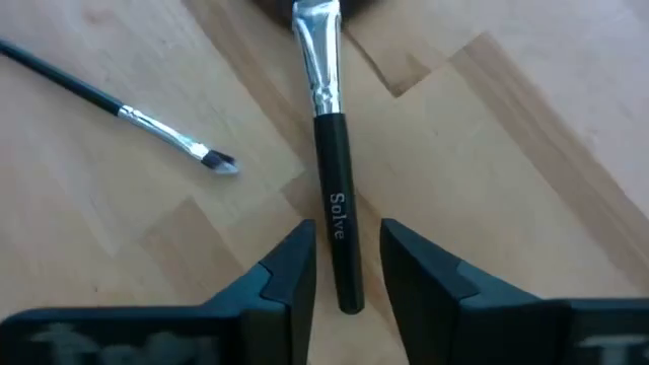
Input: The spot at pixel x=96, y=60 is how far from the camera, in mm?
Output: 134 mm
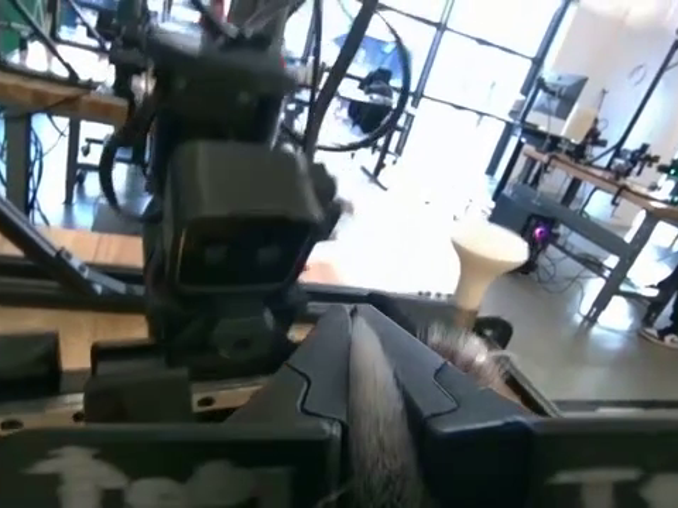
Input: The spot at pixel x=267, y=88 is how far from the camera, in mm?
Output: 189 mm
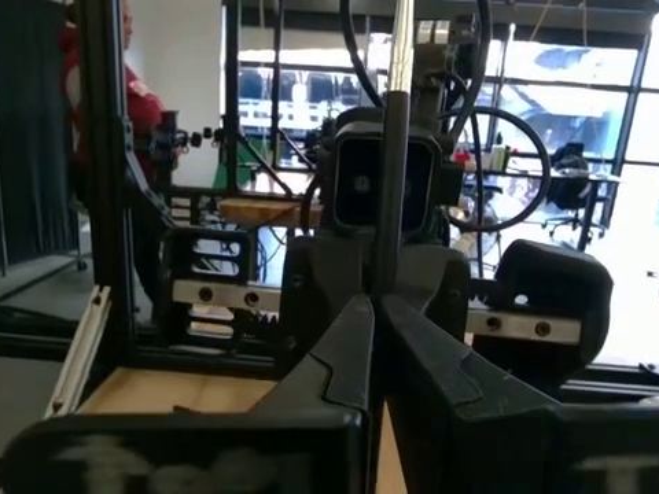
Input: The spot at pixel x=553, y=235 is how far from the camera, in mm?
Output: 4429 mm
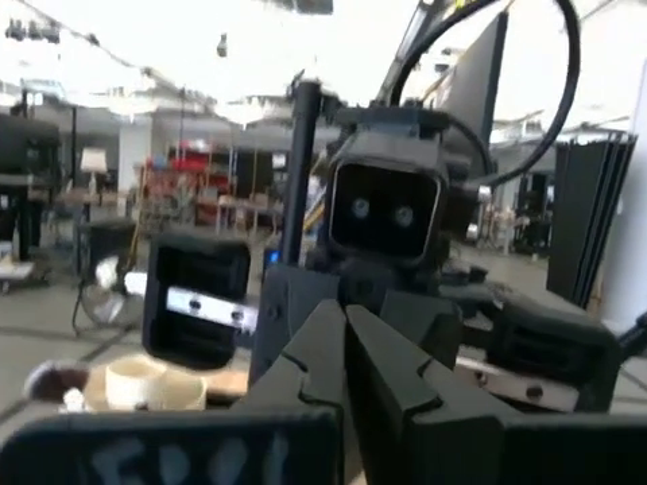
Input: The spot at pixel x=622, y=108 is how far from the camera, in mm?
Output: 3735 mm
